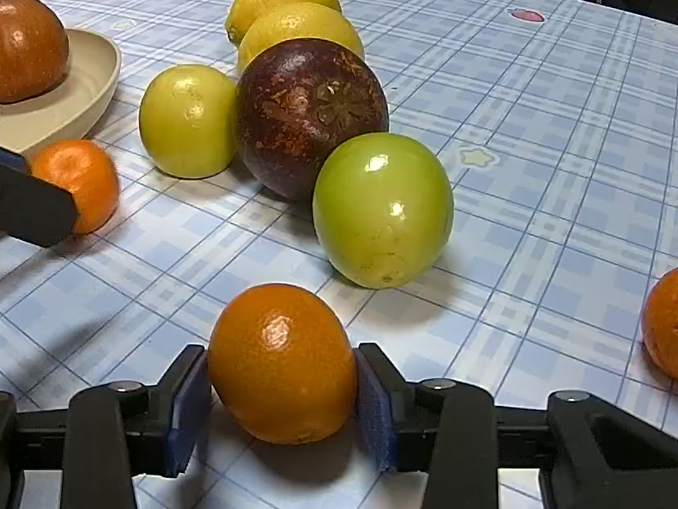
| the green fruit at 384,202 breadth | 1.7 inches |
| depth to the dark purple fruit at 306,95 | 8.1 inches |
